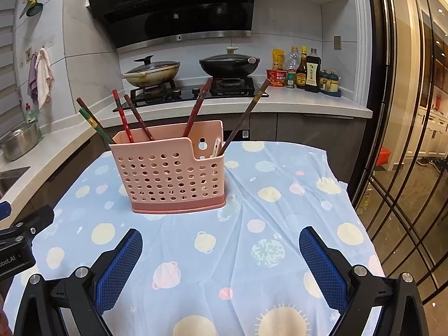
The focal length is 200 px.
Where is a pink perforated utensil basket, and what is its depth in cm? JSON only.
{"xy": [165, 175], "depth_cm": 30.3}
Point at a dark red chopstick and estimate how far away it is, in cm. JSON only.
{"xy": [129, 134], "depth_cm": 31.2}
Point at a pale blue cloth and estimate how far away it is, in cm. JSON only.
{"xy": [228, 272], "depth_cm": 24.7}
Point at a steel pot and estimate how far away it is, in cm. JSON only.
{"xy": [220, 66], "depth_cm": 83.0}
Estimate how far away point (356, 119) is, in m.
0.758
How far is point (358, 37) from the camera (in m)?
0.620
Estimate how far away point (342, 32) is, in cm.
74.2
